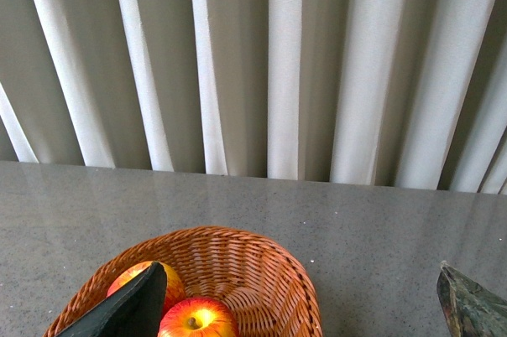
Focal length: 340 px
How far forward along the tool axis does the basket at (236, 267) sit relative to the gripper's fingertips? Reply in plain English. The along-axis distance from the fingertips to the basket at (236, 267) works out to 23.8 centimeters.
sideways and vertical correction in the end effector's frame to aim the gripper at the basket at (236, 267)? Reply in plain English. Aligning the claw with the basket at (236, 267) in the gripper's frame takes 4.7 centimeters left and 20.2 centimeters down.
